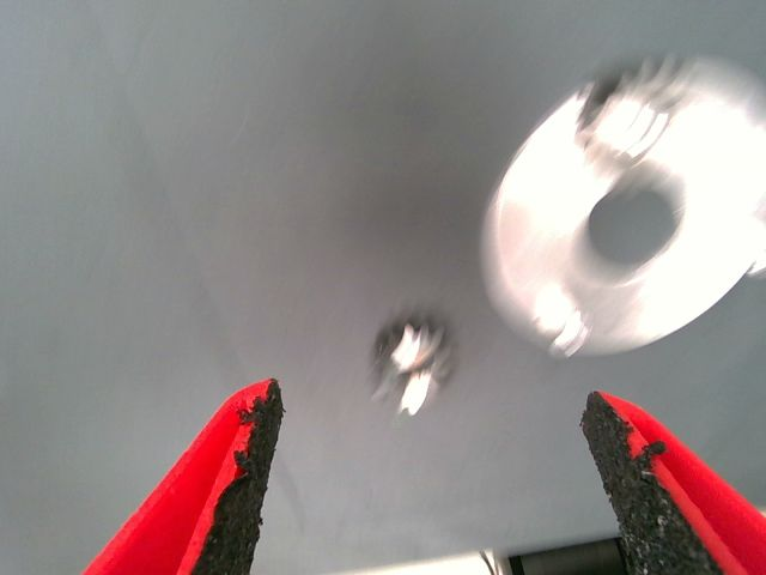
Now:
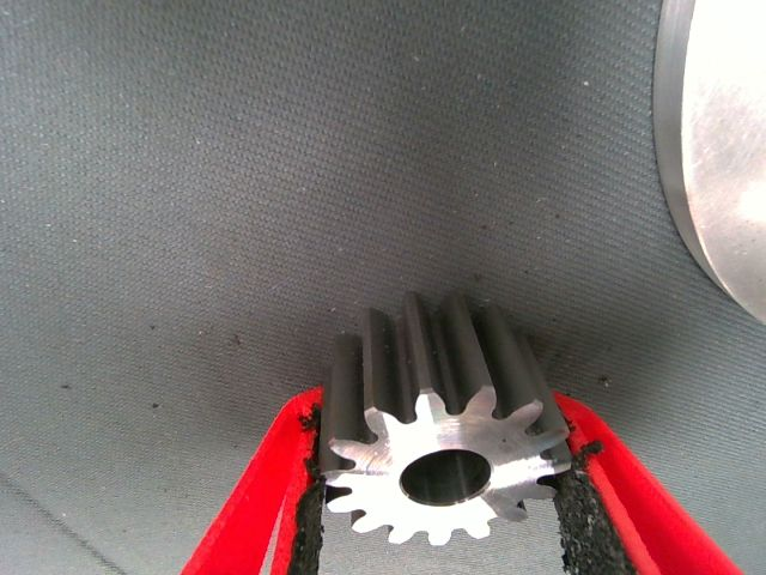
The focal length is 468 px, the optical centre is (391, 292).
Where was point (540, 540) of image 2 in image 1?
[461, 447]
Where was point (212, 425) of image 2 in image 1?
[320, 372]
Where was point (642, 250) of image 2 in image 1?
[482, 308]
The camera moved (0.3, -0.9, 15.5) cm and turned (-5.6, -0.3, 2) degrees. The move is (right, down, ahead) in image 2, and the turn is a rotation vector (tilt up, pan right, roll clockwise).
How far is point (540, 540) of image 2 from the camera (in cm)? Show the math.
Same point in image 1: (461, 447)
Lens distortion: small
Without the rotation = (461, 447) rotated by (5.6, 0.3, -2) degrees = (466, 395)
Parallax in y = 395 - 540 = -145 px
Pixels from centre = 395 - 292 = 103 px
Depth = (focal length * move down - pixels from centre * move ahead) / parallax = (468 * (-0.9) - 103 * 15.5) / (-145) = (-421.2 - 1596.5) / (-145) = -2017.7 / (-145) = 13.9 cm
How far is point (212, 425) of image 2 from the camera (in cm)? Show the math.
Same point in image 1: (320, 372)
Lens distortion: small
Without the rotation = (320, 372) rotated by (5.6, 0.3, -2) degrees = (325, 328)
Parallax in x = 325 - 212 = 113 px
Pixels from centre = 325 - 391 = -66 px
Depth = (focal length * move right - pixels from centre * move ahead) / parallax = (468 * 0.3 - (-66) * 15.5) / 113 = (140.4 - (-1023)) / 113 = 1163.4 / 113 = 10.3 cm
